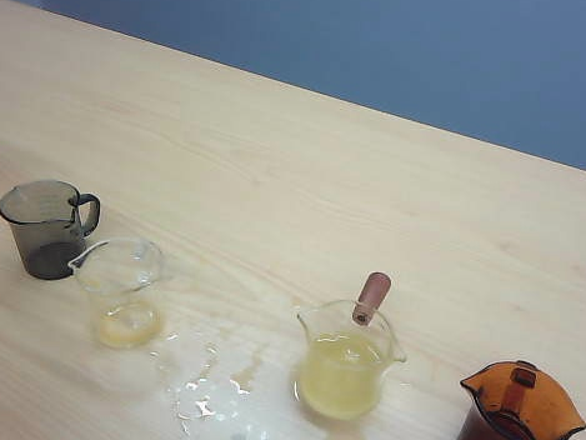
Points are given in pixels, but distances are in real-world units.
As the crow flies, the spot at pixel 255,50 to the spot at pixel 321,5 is 0.334 meters.
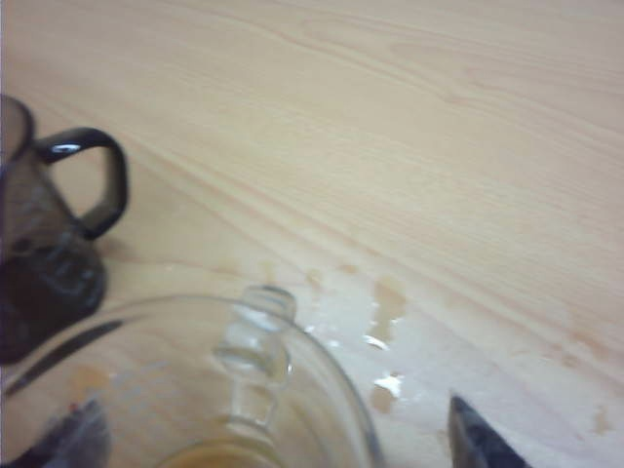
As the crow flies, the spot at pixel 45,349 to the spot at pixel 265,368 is 0.068 meters.
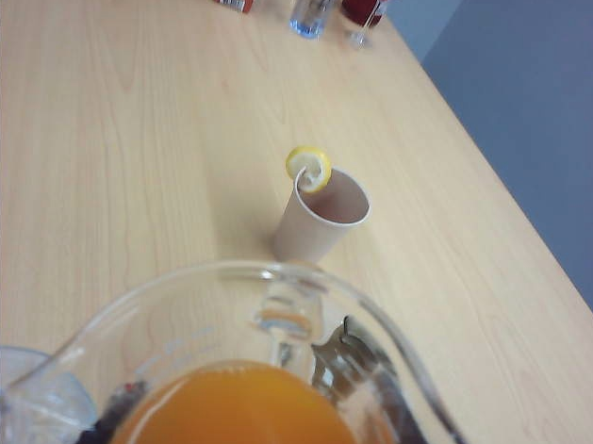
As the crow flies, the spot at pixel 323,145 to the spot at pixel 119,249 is 0.313 meters.
